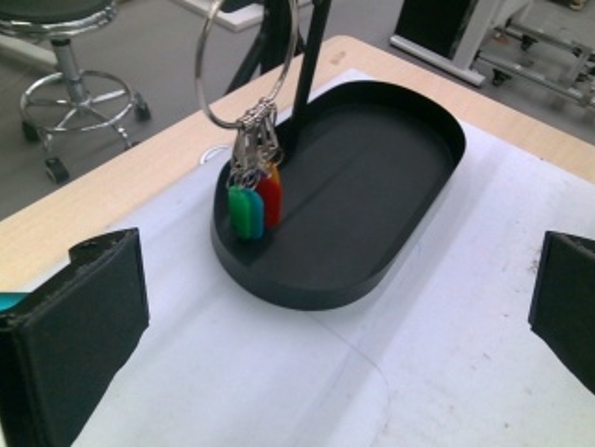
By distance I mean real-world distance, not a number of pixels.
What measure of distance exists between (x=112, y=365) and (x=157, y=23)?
80.82 inches

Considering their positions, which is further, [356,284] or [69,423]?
[356,284]

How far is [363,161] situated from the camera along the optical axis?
15.75 inches

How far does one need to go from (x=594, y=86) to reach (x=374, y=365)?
1.938 metres

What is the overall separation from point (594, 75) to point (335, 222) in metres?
2.113

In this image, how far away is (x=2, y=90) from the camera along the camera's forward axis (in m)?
1.382

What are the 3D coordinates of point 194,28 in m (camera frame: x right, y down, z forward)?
(-0.467, -0.880, 1.818)

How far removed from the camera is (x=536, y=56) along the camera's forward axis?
2.090 metres

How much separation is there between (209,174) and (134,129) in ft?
3.618

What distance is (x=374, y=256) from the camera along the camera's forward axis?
0.325 meters

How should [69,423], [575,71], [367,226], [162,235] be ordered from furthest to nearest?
[575,71] > [367,226] > [162,235] > [69,423]

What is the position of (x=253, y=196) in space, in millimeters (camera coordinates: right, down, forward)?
(-31, -19, 288)

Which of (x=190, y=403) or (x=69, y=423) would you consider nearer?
(x=69, y=423)

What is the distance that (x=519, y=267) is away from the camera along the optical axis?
33.8cm

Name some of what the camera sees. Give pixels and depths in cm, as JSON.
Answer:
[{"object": "tags", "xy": [253, 203], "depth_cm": 29.2}]

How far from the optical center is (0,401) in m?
0.055

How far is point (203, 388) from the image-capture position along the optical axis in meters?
0.245

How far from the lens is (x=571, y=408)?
265 millimetres
